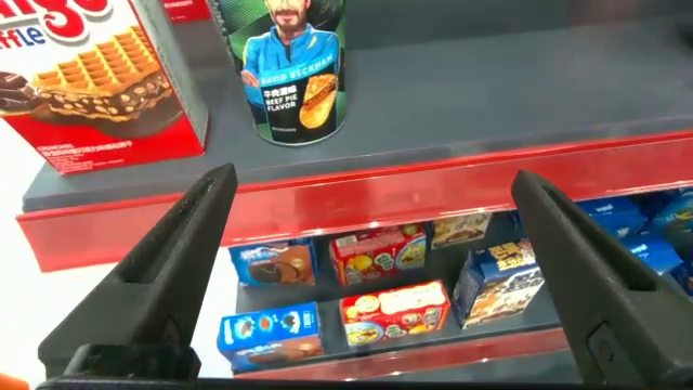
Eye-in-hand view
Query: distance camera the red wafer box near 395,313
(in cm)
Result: 49.2 centimeters
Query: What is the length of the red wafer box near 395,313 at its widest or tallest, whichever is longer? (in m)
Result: 0.149 meters
